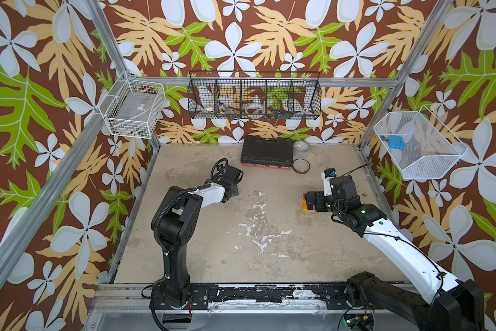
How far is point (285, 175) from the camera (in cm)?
108.8
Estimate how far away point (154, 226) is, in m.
0.530
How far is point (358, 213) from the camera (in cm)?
56.5
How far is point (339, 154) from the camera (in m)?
1.214
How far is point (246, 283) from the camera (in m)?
0.795
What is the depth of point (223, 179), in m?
0.815
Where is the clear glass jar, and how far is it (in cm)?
(301, 149), 120.7 cm
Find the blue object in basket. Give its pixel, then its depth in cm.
(394, 141), 87.5 cm
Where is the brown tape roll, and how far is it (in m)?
(299, 166), 1.123 m
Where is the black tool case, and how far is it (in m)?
(277, 153), 1.137 m
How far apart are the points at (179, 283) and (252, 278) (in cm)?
29.4
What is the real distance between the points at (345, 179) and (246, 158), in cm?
56.3
